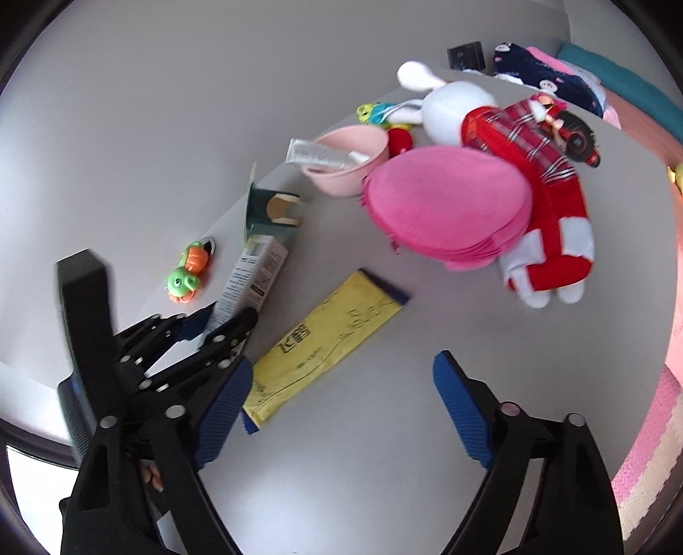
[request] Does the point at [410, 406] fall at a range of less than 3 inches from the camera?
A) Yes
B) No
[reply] B
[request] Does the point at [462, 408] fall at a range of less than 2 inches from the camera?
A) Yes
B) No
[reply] B
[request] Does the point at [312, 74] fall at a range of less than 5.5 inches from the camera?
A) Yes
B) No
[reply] B
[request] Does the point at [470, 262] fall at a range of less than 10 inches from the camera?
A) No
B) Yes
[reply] B
